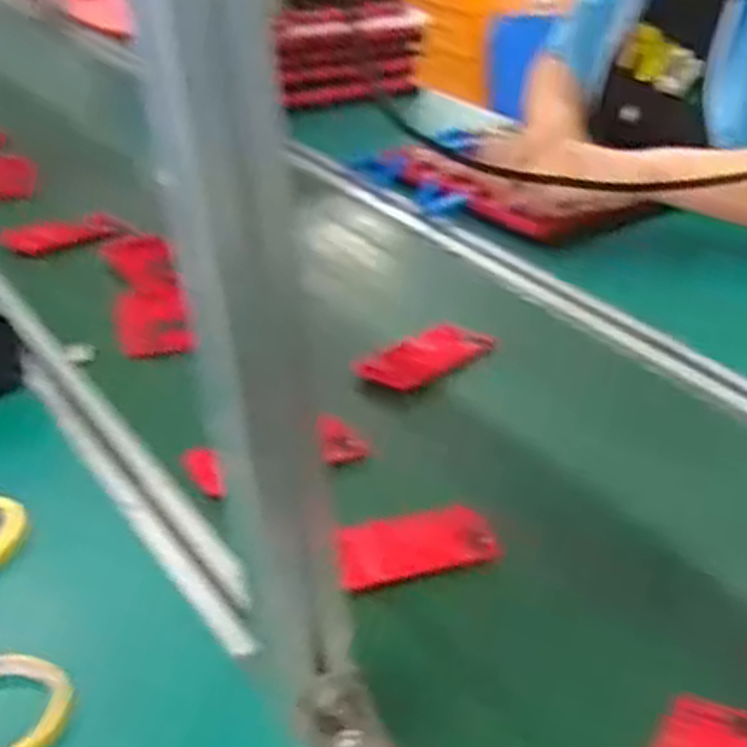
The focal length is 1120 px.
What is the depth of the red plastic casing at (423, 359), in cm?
96.2
